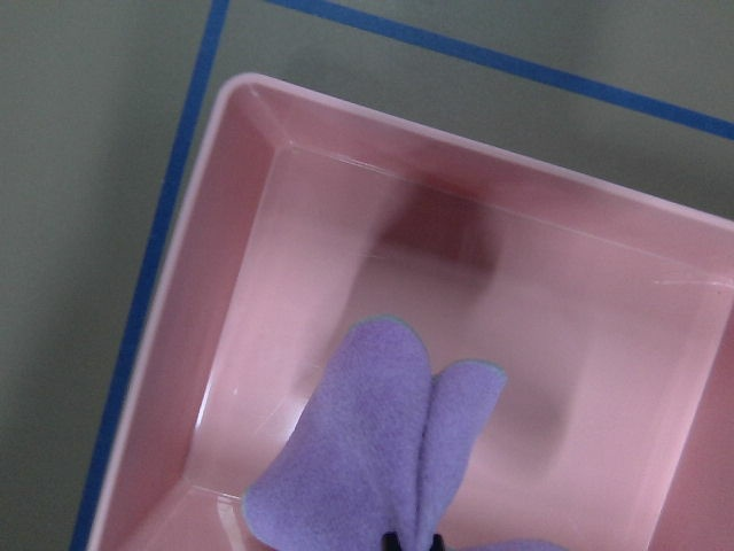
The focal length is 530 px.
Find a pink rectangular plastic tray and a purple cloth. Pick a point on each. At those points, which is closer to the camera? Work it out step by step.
Pink rectangular plastic tray: at (333, 212), depth ≈ 32.3 cm
Purple cloth: at (373, 459), depth ≈ 17.5 cm
Depths: 17.5 < 32.3
Closer: purple cloth
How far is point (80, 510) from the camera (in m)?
0.337
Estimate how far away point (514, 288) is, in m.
0.330
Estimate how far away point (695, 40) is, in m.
0.325
